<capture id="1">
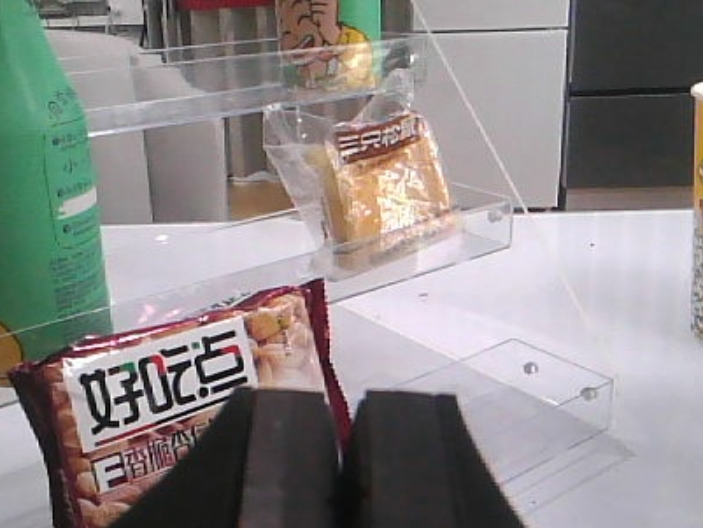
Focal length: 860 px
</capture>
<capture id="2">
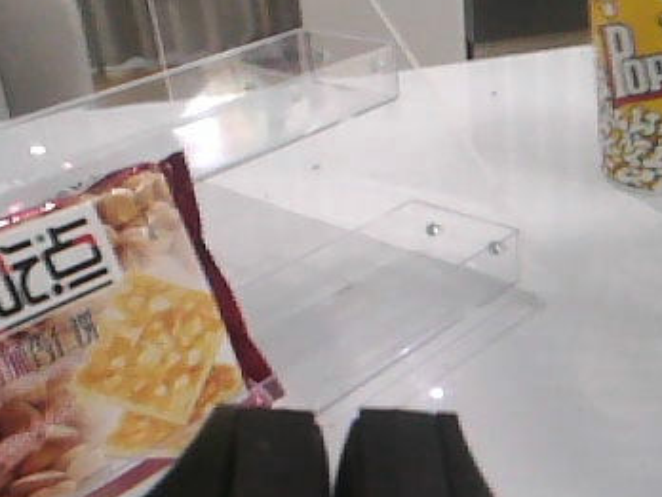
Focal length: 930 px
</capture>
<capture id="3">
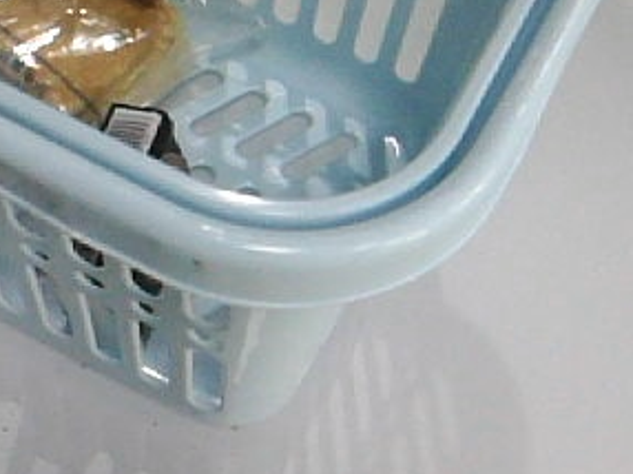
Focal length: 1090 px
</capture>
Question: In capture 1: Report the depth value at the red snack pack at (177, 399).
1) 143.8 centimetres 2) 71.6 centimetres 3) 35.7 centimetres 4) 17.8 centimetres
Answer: 3) 35.7 centimetres

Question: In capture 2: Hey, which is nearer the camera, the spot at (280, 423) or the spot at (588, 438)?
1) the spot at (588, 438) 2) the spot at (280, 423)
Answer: 2) the spot at (280, 423)

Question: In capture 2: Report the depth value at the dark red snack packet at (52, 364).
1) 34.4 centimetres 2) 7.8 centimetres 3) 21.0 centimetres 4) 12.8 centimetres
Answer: 1) 34.4 centimetres

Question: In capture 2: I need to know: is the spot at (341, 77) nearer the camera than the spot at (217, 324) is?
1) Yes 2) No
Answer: 2) No

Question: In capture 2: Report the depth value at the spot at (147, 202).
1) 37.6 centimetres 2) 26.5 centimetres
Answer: 1) 37.6 centimetres

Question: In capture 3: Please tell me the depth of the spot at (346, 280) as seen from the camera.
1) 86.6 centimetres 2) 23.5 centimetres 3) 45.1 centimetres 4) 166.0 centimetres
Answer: 2) 23.5 centimetres

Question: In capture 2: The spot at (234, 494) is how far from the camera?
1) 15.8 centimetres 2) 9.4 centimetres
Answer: 2) 9.4 centimetres

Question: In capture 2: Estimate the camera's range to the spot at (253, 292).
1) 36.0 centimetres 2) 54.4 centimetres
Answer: 2) 54.4 centimetres

